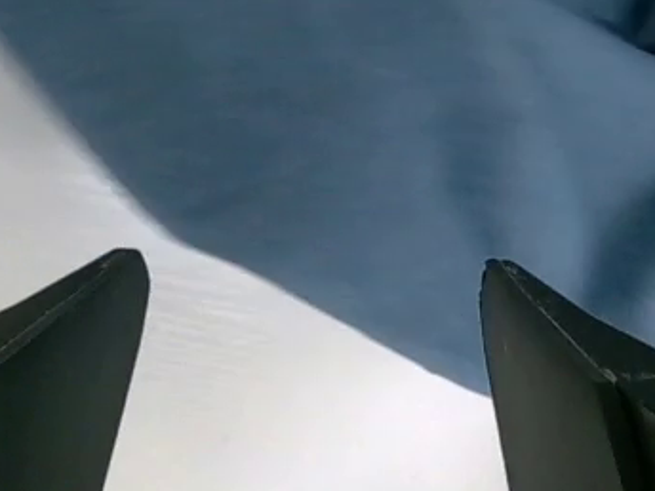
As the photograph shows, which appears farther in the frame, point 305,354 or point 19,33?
point 305,354

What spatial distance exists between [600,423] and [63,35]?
0.531 ft

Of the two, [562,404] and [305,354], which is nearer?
[562,404]

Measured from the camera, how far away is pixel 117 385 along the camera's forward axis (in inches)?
5.27

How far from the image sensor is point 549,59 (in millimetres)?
267

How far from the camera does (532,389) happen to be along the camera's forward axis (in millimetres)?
109

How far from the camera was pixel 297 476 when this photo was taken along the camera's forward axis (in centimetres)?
40.6

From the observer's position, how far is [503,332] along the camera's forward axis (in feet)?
0.424

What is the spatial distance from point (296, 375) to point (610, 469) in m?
0.275

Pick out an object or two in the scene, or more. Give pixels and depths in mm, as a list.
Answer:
- pillowcase [492, 46]: 250 mm

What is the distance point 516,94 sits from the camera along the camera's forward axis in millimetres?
262

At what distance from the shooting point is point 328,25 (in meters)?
0.222

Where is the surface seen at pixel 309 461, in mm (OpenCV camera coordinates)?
(-9, 112, 400)

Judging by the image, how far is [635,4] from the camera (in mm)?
278

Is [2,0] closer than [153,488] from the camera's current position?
Yes

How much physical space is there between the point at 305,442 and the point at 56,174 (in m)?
0.210

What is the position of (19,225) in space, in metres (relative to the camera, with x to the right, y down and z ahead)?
(-0.097, -0.007, 0.237)
